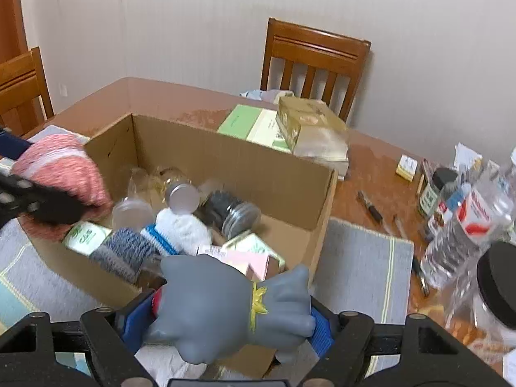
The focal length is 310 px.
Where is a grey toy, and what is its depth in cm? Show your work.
Pixel: (227, 310)
Endpoints: (158, 305), (314, 322)
Apparent size = sqrt((314 - 158)**2 + (322 - 305)**2) = 157 px
Physical size ~ 6.0 cm
Distance from the camera = focal length * physical size / apparent size = 310 * 6.0 / 157 = 11.8 cm
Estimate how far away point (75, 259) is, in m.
0.232
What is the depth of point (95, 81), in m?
1.505
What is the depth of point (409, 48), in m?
0.816
